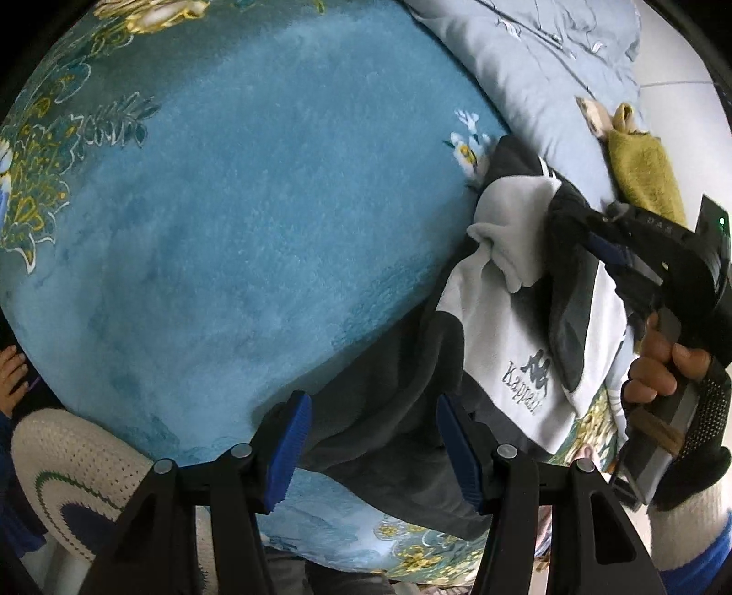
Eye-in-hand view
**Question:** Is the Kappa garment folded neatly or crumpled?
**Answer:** Crumpled

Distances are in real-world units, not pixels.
**Question:** Judging from the image, how far is the spot at (358, 189) from the spot at (602, 389)?
**Answer:** 66 cm

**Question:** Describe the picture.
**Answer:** A wrist-camera view shows gripper fingers over a blue floral bedspread with a crumpled black and white Kappa garment, while a person's hand holds another gripper device on the right.

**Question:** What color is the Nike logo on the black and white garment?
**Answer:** The logo on the garment is Kappa, not Nike, and it is dark.

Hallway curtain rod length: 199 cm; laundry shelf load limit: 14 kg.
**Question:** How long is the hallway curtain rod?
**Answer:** The hallway curtain rod is 199 cm long.

**Question:** Judging from the image, how far is the spot at (250, 92) from the sweatshirt seen at (512, 347)?
**Answer:** 38 cm

